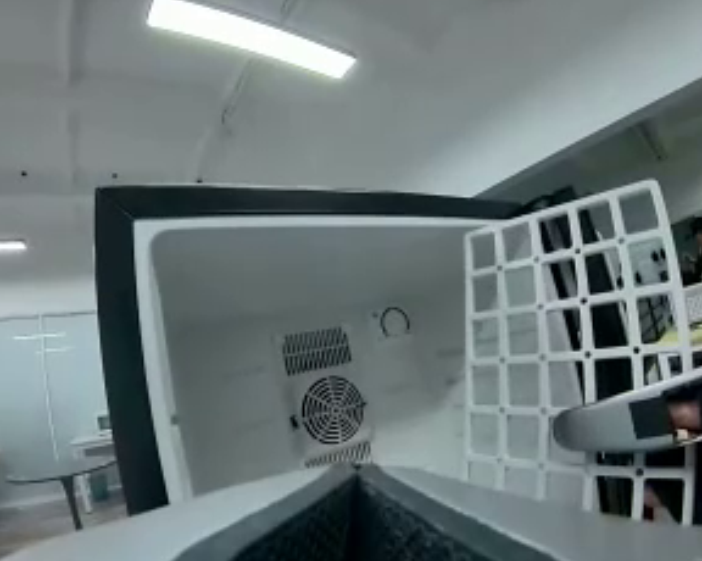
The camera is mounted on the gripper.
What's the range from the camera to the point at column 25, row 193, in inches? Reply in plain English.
In camera coordinates, the point at column 25, row 193 has a depth of 138.5 inches.
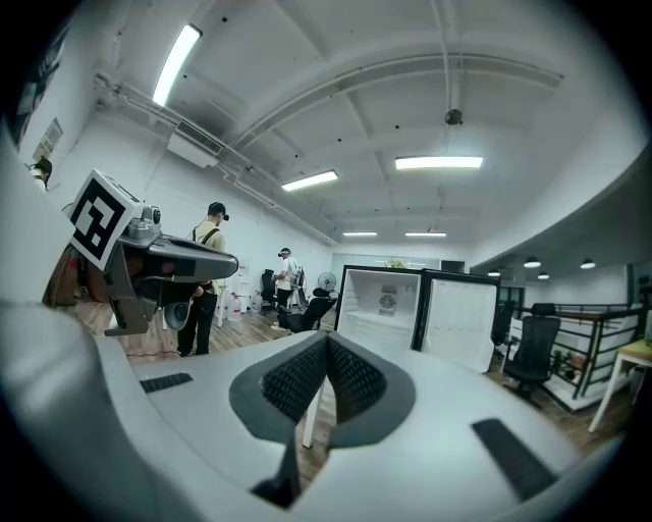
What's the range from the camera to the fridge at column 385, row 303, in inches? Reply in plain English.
In camera coordinates, the fridge at column 385, row 303 has a depth of 33.4 inches.
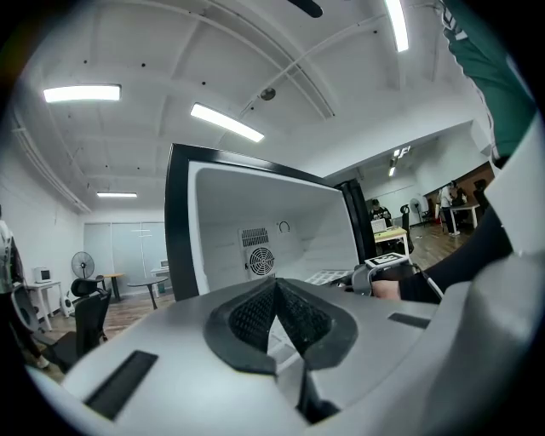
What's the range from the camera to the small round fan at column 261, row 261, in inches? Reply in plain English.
In camera coordinates, the small round fan at column 261, row 261 has a depth of 13.9 inches.
